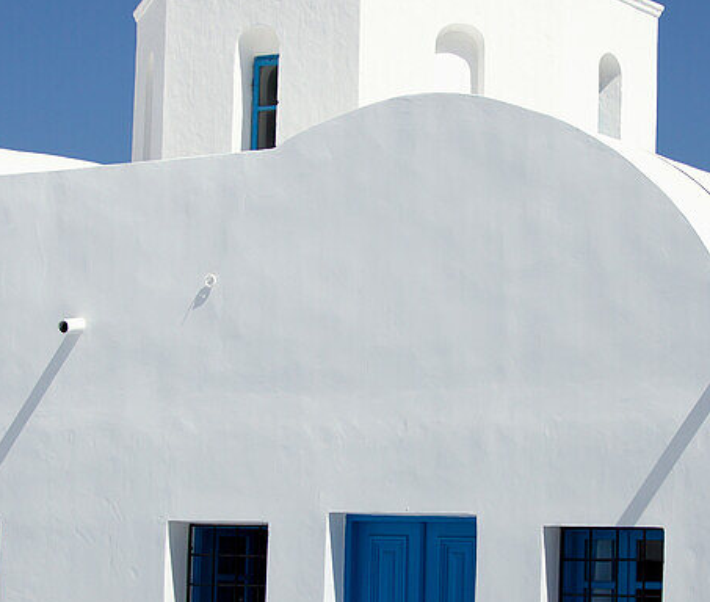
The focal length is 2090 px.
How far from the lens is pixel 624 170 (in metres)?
11.8

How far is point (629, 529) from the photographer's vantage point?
1178 centimetres

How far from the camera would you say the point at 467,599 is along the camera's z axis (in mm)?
12222

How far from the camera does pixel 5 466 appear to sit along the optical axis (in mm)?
13775

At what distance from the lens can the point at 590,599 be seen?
1195 cm

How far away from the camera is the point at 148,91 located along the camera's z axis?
1625cm

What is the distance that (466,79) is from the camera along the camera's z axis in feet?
50.3

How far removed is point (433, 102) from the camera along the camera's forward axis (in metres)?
12.4

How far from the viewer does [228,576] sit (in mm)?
13145

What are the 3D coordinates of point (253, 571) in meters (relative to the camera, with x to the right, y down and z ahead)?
(-0.63, 1.68, 13.05)

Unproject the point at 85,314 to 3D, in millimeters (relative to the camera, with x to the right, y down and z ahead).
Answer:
(-1762, 88, 13615)
